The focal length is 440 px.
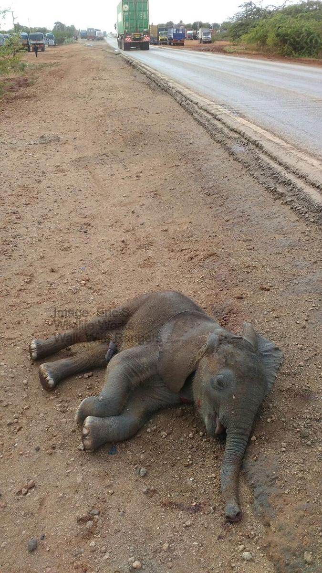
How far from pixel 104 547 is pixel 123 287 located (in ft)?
9.84

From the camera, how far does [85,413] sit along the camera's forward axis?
10.6ft

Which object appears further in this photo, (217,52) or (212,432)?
(217,52)

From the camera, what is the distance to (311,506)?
254cm

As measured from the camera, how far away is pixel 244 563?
7.88 feet

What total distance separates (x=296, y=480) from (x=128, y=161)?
774 cm

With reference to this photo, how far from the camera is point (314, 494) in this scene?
261cm

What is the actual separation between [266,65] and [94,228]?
20.7 meters

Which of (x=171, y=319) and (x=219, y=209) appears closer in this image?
(x=171, y=319)

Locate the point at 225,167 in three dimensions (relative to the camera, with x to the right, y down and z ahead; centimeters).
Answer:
(115, -212, 789)

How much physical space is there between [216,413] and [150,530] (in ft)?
2.63

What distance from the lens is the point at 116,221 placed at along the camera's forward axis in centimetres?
689

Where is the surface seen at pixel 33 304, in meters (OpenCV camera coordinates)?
(-1.42, 0.20, 4.94)

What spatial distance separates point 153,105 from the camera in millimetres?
13375

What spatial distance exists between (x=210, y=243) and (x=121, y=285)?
141cm

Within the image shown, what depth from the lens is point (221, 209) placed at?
21.9 feet

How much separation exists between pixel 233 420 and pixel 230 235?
11.5 ft

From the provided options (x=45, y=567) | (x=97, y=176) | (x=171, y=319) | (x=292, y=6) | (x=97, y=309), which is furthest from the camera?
(x=292, y=6)

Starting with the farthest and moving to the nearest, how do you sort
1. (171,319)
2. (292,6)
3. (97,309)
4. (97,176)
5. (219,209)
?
(292,6), (97,176), (219,209), (97,309), (171,319)

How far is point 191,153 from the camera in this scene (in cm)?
895

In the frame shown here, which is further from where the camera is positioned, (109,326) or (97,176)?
(97,176)

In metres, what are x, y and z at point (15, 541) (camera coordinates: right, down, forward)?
(-0.86, 1.52, 2.64)

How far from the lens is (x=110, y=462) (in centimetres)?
308
